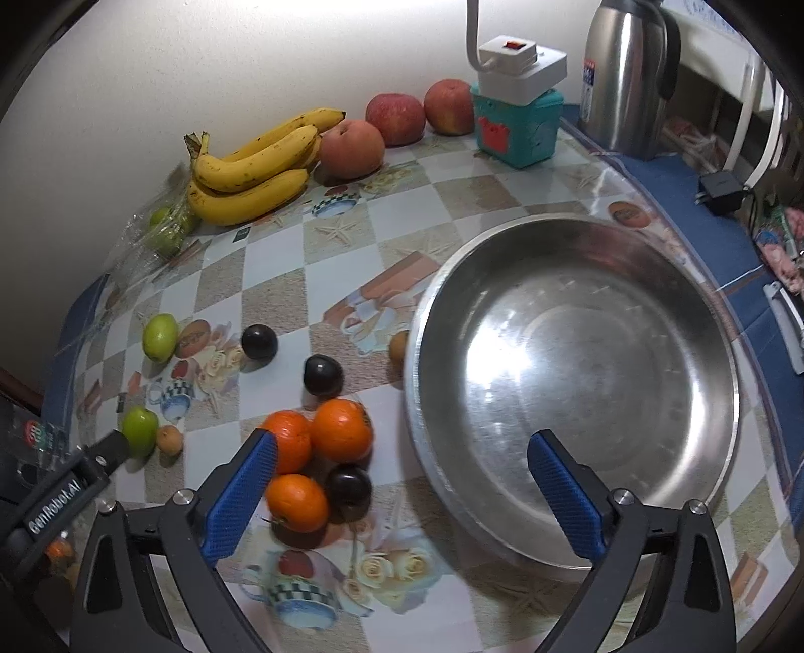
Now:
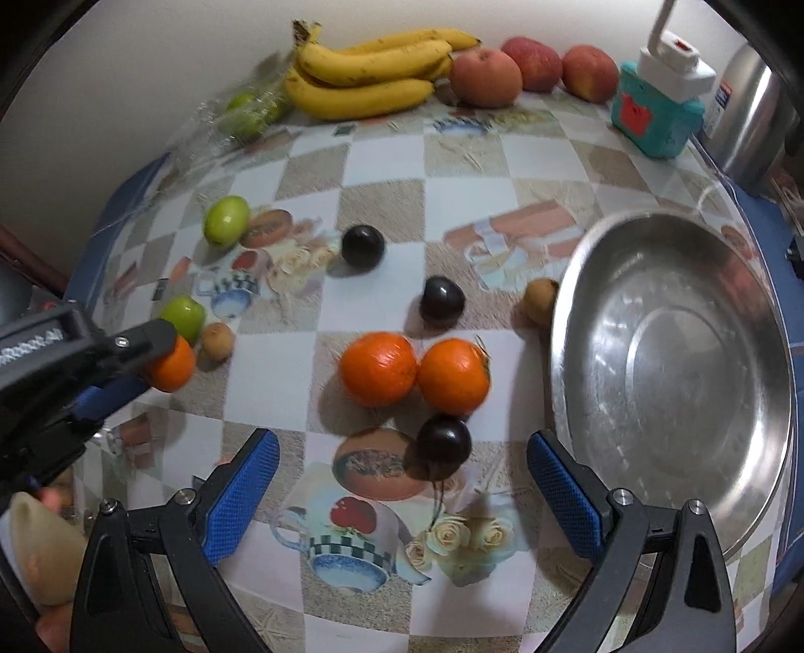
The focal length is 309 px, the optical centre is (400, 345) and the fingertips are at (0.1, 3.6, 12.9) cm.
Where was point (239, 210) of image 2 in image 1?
[168, 326]
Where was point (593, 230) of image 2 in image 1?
[442, 269]
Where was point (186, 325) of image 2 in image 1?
[142, 432]
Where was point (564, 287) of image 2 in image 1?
[413, 332]
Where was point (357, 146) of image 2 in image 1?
[251, 248]
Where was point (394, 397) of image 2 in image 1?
[299, 461]
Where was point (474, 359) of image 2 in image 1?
[352, 412]
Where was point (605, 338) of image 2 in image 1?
[483, 364]
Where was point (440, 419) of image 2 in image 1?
[338, 470]
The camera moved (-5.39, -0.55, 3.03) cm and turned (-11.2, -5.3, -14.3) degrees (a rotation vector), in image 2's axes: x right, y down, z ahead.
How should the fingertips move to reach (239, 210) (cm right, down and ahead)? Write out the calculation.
In image 1: (168, 326)
Lens distortion: too large to triangulate
Estimated depth ~ 21.1 cm
Right of the camera ~ -13.2 cm
Down from the camera ~ -11.1 cm
Offset = (right, down, depth) - fingertips = (-13.2, -11.1, 21.1) - (0.1, 3.6, 12.9) = (-13.3, -14.7, 8.2) cm
Between the fingers? no
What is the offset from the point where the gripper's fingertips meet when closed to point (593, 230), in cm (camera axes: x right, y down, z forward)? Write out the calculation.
In image 1: (442, 269)
Lens distortion: too large to triangulate
Estimated depth ~ 14.1 cm
Right of the camera ~ 10.9 cm
Down from the camera ~ -6.5 cm
Offset = (right, down, depth) - fingertips = (10.9, -6.5, 14.1) - (0.1, 3.6, 12.9) = (10.8, -10.1, 1.2) cm
Between the fingers? no
